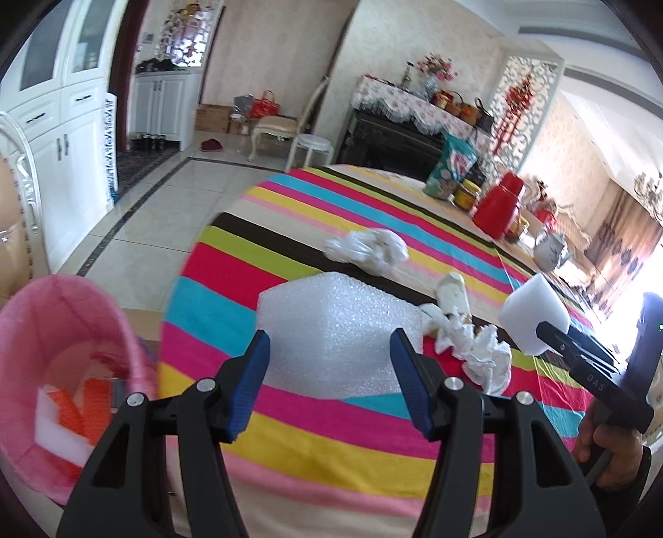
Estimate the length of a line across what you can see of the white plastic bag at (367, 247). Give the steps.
Real size: about 6.3 cm
Endpoints: (360, 268), (374, 228)
Apparent size = sqrt((374 - 360)^2 + (268 - 228)^2) = 42 px
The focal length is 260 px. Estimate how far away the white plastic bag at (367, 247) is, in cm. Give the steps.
Depth = focal length * real size / apparent size = 260 * 6.3 / 42 = 39.0 cm
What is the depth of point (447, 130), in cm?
208.5
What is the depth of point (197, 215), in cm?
159.4
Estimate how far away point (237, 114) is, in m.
3.087
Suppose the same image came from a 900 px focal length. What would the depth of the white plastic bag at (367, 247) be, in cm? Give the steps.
Depth = focal length * real size / apparent size = 900 * 6.3 / 42 = 135.0 cm
